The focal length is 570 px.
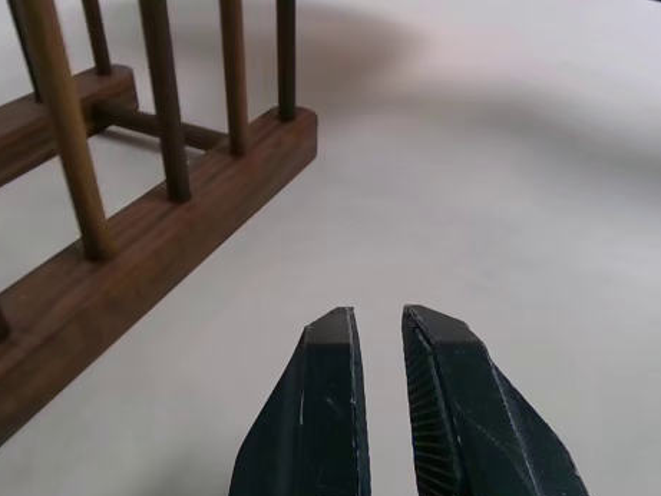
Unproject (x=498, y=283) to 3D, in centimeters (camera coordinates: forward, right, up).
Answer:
(19.3, 5.7, -1.2)

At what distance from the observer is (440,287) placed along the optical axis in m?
0.191

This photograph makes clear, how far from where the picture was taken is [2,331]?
0.479ft

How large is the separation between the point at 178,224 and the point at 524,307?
0.388ft

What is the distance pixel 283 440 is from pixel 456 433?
0.020 m

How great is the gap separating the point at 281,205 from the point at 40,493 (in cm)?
13.5

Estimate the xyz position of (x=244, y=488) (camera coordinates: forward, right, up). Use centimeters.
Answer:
(6.3, -1.0, -2.7)

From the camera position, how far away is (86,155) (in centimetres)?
15.5

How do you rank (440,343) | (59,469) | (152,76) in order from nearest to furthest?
(440,343) → (59,469) → (152,76)

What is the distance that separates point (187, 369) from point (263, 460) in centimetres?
9.9

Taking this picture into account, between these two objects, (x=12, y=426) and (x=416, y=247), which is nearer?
(x=12, y=426)

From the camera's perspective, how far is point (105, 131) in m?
0.283

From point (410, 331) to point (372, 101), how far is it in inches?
9.49

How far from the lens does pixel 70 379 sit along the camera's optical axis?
0.513 feet

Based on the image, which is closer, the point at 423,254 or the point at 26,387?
the point at 26,387

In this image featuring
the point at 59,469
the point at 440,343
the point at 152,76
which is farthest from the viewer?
the point at 152,76

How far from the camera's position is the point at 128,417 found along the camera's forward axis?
14.5cm

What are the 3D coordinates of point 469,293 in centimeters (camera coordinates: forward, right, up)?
(18.8, 4.6, -1.5)

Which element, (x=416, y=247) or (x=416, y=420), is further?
(x=416, y=247)

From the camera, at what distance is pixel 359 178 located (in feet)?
0.812

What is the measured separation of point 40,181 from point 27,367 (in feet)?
0.419

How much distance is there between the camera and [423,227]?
0.219 meters

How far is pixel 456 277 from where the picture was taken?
0.195 meters
